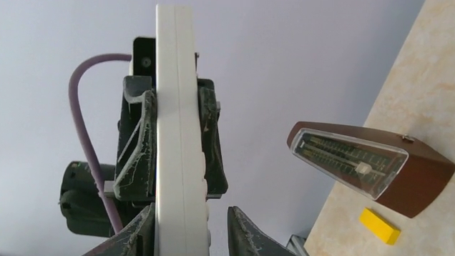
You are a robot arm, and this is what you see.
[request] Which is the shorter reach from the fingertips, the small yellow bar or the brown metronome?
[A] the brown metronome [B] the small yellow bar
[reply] [A]
